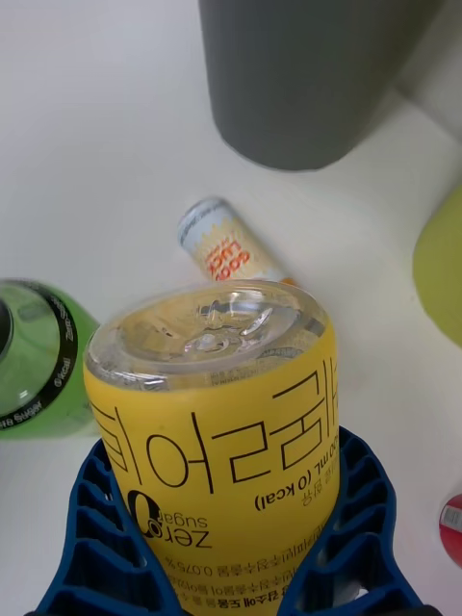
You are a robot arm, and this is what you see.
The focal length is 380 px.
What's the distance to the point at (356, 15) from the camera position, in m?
~0.214 metres

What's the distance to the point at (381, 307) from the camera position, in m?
~0.320 metres

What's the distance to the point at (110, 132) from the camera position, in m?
~0.363 metres

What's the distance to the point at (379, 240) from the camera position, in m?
~0.340 metres

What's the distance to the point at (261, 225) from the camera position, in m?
~0.339 metres

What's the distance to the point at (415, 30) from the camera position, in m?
~0.246 metres

